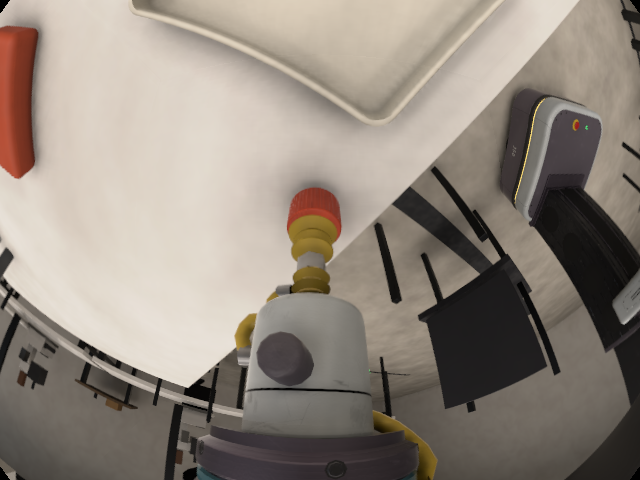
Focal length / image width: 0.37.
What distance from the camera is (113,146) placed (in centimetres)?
10.3

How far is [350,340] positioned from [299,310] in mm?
17

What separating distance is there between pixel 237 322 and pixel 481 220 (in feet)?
3.83

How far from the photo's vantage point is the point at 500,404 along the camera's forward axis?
9.844 feet

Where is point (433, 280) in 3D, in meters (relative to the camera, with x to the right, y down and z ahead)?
(0.586, 0.209, 1.111)

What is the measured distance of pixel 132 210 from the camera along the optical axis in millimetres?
139

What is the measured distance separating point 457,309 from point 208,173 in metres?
0.87

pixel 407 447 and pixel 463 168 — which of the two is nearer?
pixel 407 447

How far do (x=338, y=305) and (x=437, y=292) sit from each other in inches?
46.04

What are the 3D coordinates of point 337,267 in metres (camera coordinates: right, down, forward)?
(0.100, 0.157, 1.337)

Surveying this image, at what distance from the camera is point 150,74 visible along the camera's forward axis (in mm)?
79

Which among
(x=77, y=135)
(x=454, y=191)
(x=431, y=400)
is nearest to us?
(x=77, y=135)

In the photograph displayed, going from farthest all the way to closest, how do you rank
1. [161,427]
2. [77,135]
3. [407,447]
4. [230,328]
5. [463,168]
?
1. [161,427]
2. [463,168]
3. [230,328]
4. [77,135]
5. [407,447]

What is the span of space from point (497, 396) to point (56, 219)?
5995 mm

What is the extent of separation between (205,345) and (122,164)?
0.30 metres

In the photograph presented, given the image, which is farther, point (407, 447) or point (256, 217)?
point (256, 217)

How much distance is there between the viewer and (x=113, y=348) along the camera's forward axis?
0.48m

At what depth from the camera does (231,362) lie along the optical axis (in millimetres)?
2754

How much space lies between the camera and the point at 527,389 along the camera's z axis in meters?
2.68

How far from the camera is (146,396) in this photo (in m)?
2.78

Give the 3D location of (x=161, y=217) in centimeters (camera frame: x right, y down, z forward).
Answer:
(-11.5, -1.6, 14.5)

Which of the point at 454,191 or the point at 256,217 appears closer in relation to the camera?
the point at 256,217

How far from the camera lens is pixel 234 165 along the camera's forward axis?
0.12 m
